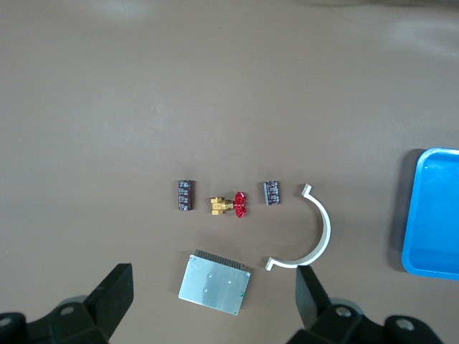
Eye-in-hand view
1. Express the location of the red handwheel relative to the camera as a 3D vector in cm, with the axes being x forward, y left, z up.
(55.7, -1.6, -5.2)
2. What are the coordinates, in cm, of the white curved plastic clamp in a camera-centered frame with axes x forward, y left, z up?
(58.0, -18.0, -15.9)
